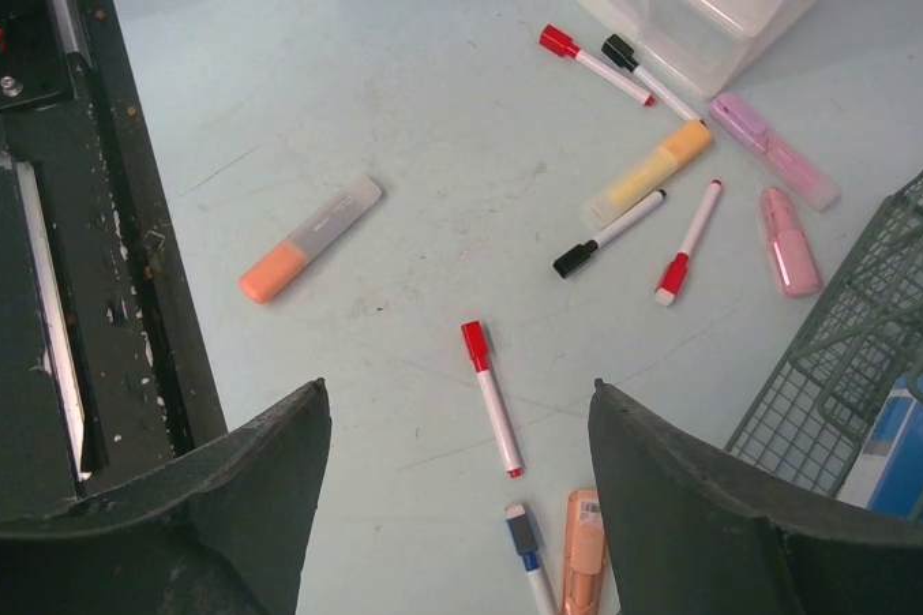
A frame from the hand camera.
Pushing it away from the image centre, which direction does the blue case at pixel (x=911, y=435) go: right or left? right
If we cropped this photo down to only its left half, would the part of the blue case at pixel (x=911, y=435) still be in it? no
If the photo were flipped upside down, which of the yellow highlighter at pixel (x=690, y=139) or the blue-capped marker at pixel (x=517, y=514) would end up nearer the bottom edge? the yellow highlighter
Sweeping the blue-capped marker at pixel (x=517, y=514) away from the yellow highlighter at pixel (x=690, y=139) means moving it which way in the image, left or right? left
With the camera looking straight north, which compass direction, west or east, leads from the blue-capped marker at pixel (x=517, y=514) toward the yellow highlighter at pixel (x=690, y=139)? east
If objects in the photo were listed from top to bottom, which of the yellow highlighter at pixel (x=690, y=139) or the blue-capped marker at pixel (x=517, y=514) would come earlier? the yellow highlighter
